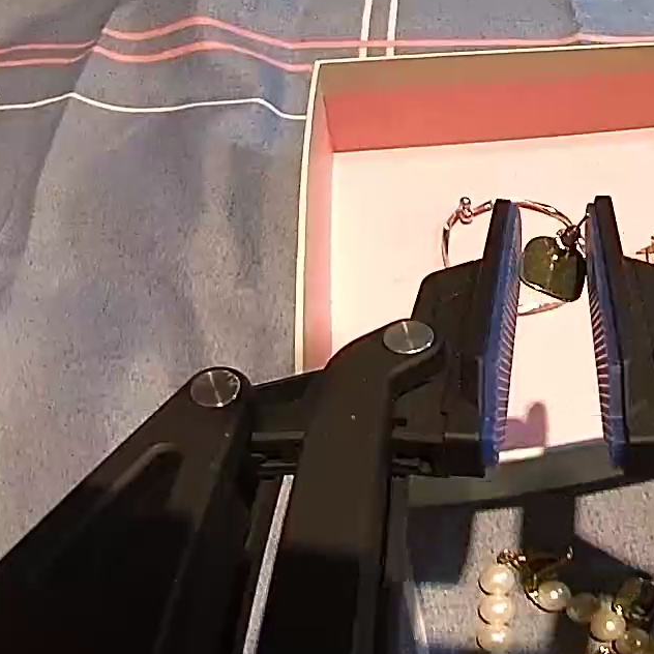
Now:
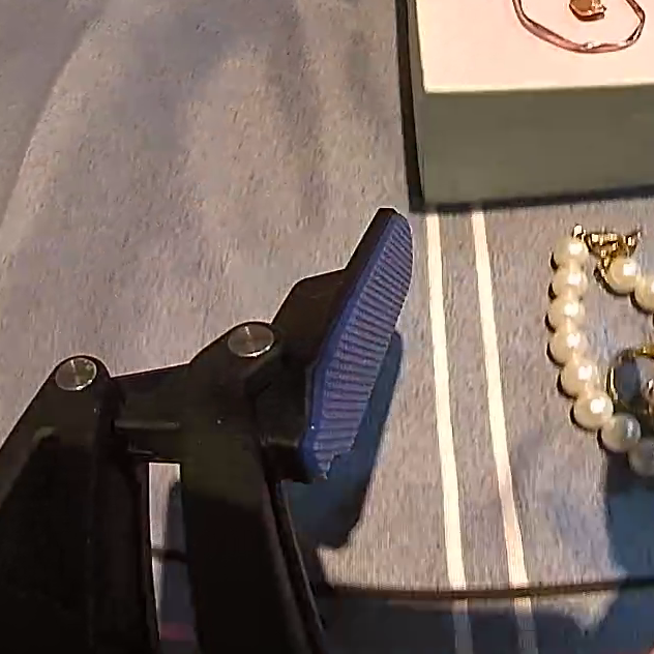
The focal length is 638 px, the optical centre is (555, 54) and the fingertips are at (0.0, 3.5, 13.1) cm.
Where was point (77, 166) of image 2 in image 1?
[18, 470]
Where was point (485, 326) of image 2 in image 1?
[417, 646]
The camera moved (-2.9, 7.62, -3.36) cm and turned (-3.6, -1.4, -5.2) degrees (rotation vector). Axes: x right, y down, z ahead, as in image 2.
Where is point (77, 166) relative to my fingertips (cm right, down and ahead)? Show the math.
Match in image 1: (18, 470)
Lens distortion: too large to triangulate
Estimated depth ≈ 16.1 cm
Right of the camera ≈ -15.5 cm
Down from the camera ≈ 3.6 cm
From the fingertips = (right, down, depth) - fingertips = (-15.5, 3.6, 16.1) - (0.0, 3.5, 13.1) = (-15.5, 0.1, 3.0) cm
Would closing now pinch that exact spot? no
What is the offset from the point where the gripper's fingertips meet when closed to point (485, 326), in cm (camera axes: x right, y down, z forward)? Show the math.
Match in image 1: (417, 646)
Lens distortion: too large to triangulate
Estimated depth ≈ 15.8 cm
Right of the camera ≈ -1.9 cm
Down from the camera ≈ 7.2 cm
From the fingertips = (right, down, depth) - fingertips = (-1.9, 7.2, 15.8) - (0.0, 3.5, 13.1) = (-1.9, 3.7, 2.7) cm
Would closing now pinch that exact spot? no
